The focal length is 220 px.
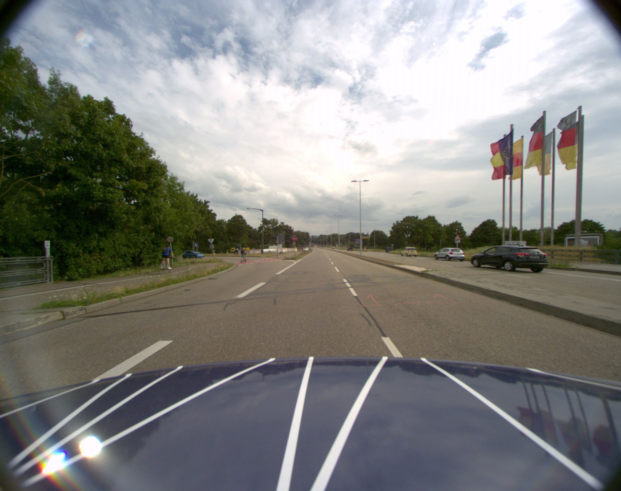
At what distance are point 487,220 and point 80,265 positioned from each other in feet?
335

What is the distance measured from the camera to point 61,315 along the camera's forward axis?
5119 millimetres

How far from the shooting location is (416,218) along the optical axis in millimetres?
71515

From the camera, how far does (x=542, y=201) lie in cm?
3016

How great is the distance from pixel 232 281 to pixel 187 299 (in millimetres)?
3876

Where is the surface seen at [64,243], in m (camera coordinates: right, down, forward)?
(-10.63, -0.17, 9.36)

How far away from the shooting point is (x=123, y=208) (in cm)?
946

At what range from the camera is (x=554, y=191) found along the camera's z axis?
3451 cm

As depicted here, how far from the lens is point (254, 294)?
7.85m

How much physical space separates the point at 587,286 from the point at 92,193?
18.7 m

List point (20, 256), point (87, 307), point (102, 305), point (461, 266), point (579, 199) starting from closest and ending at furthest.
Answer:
point (87, 307)
point (102, 305)
point (20, 256)
point (461, 266)
point (579, 199)

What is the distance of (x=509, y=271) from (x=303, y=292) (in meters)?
11.9

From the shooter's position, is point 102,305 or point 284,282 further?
point 284,282

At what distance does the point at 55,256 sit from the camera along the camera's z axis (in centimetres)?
925

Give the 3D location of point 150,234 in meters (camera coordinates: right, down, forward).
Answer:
(-11.36, -0.91, 15.33)

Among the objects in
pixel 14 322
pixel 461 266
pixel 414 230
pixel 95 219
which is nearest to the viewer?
pixel 14 322

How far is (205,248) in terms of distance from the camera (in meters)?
62.3

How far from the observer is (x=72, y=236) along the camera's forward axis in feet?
31.4

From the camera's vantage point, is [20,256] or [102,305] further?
[20,256]

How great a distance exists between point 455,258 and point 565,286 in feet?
54.5

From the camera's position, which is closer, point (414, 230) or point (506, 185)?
point (506, 185)

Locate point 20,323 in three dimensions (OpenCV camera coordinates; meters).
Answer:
(-6.11, 1.58, 4.57)

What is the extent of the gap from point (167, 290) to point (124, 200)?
597cm
